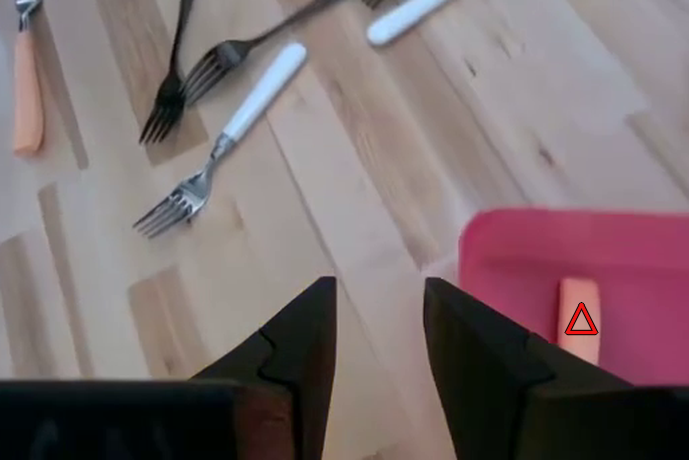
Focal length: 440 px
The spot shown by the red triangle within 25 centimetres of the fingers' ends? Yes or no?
yes

